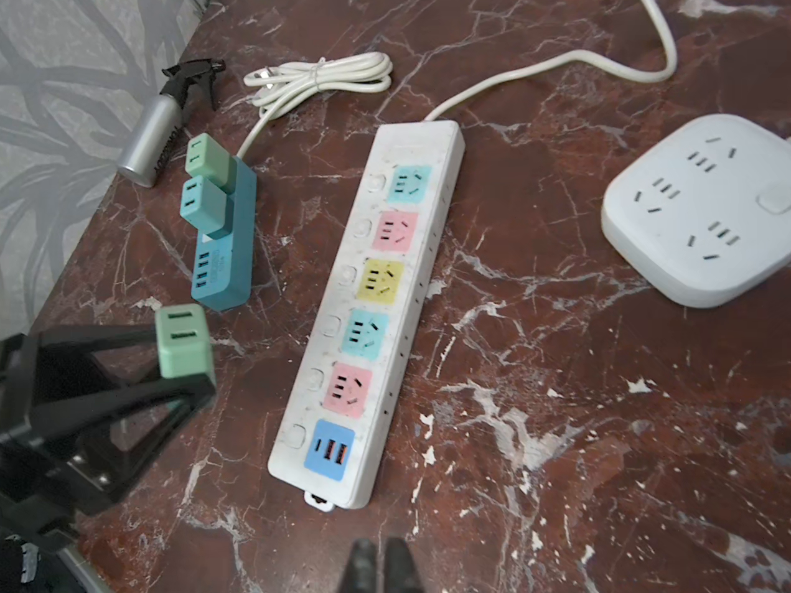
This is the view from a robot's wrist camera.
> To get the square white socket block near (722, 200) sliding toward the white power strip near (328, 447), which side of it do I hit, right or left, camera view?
right
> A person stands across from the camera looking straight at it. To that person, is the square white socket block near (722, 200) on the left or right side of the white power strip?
left
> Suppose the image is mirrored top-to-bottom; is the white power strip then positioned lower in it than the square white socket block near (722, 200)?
no
